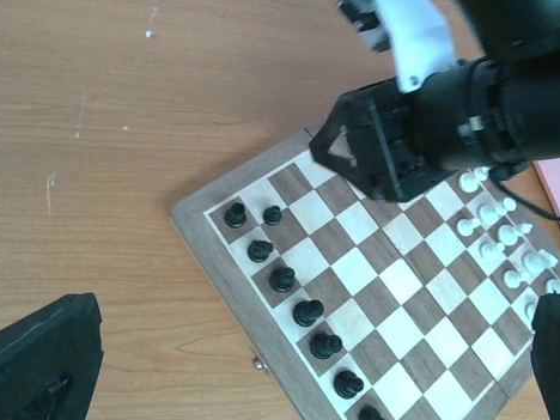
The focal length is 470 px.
Question: What's the remaining forward stroke to the board at (426, 316), in centimetres?
Answer: Along where the gripper points, the separation between its tips and the board at (426, 316) is 22.7 centimeters.

Question: Please tell me the depth of the black pawn at (306, 312) as seen from the camera. Give it in centimetres.
Answer: The camera sees the black pawn at (306, 312) at a depth of 34.1 centimeters.

Question: Say whether the board at (426, 316) is left of the gripper. Return a boolean.
Answer: false

Question: What's the lateral misalignment of the black pawn at (306, 312) relative to the jaws, in centimetres?
Answer: Relative to the jaws, the side-to-side position of the black pawn at (306, 312) is 0.7 centimeters to the left.

